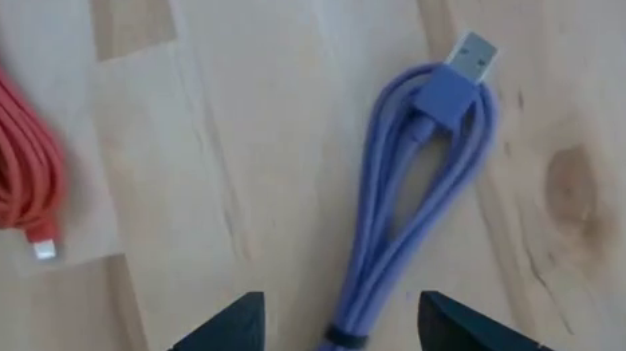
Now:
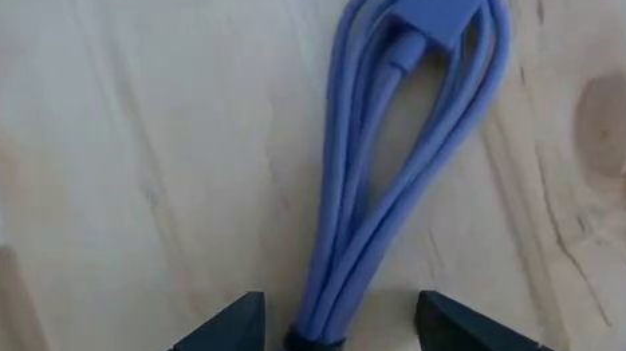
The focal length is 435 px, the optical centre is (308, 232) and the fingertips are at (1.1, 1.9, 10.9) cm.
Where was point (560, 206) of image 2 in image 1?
[534, 244]
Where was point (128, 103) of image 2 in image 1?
[217, 151]
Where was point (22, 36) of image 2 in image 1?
[144, 103]
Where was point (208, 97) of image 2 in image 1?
[276, 147]
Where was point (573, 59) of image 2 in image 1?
[544, 136]
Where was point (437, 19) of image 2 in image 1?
[442, 108]
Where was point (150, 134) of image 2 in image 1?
[232, 173]
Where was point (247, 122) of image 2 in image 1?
[302, 166]
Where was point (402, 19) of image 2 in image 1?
[417, 108]
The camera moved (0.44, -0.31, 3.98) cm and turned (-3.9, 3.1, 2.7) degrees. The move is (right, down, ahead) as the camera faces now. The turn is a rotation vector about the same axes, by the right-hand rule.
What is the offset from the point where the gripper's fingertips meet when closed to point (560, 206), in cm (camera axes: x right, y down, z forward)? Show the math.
Same point in image 1: (534, 244)
Lens distortion: small
Without the rotation = (534, 244) rotated by (3.9, -3.1, -2.7) degrees = (505, 205)
Disparity in x = 505 − 560 = -55 px
Pixels from centre = 505 − 308 = 197 px
Depth = (focal length × move right − pixels from centre × move ahead) ÷ disparity = (435 × 0.44 − 197 × 3.98) ÷ (-55) = (191.4 − 784.06) ÷ (-55) = -592.66 ÷ (-55) = 10.8 cm
Right of the camera = (x − centre x) × depth ÷ focal length = (560 − 308) × 10.8 ÷ 435 = 6.3 cm
Down from the camera = (y − centre y) × depth ÷ focal length = (206 − 232) × 10.8 ÷ 435 = -0.6 cm
From the fingertips = (right, down, depth) − fingertips = (6.3, -0.6, 10.8) − (1.1, 1.9, 10.9) = (5.2, -2.5, -0.1) cm
Between the fingers? no
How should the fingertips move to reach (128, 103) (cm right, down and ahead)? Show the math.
Same point in image 1: (217, 151)
Lens distortion: small
Without the rotation = (217, 151) rotated by (3.9, -3.1, -2.7) degrees = (186, 124)
Disparity in x = 186 − 128 = 58 px
Pixels from centre = 186 − 308 = -122 px
Depth = (focal length × move right − pixels from centre × move ahead) ÷ disparity = (435 × 0.44 − (-122) × 3.98) ÷ 58 = (191.4 − (-485.56)) ÷ 58 = 676.96 ÷ 58 = 11.7 cm
Right of the camera = (x − centre x) × depth ÷ focal length = (128 − 308) × 11.7 ÷ 435 = -4.8 cm
Down from the camera = (y − centre y) × depth ÷ focal length = (103 − 232) × 11.7 ÷ 435 = -3.5 cm
From the fingertips = (right, down, depth) − fingertips = (-4.8, -3.5, 11.7) − (1.1, 1.9, 10.9) = (-5.9, -5.4, 0.8) cm
Between the fingers? no
